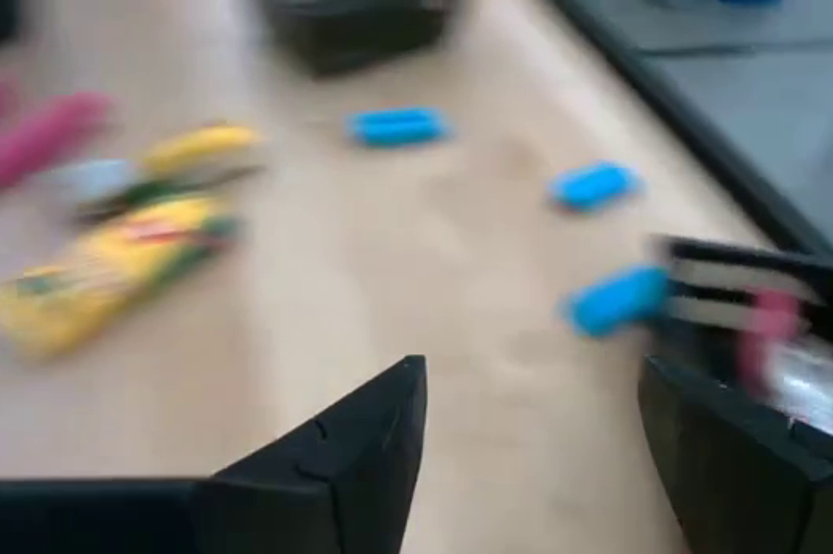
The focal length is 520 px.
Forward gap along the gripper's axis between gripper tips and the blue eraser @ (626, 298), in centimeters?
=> 15 cm
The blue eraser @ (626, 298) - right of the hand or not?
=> yes
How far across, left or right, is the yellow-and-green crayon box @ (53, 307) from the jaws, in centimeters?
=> left: 18 cm
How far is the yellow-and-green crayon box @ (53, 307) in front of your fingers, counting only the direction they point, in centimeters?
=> 9 cm
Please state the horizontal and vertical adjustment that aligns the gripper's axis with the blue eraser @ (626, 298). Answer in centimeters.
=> right: 6 cm and down: 4 cm
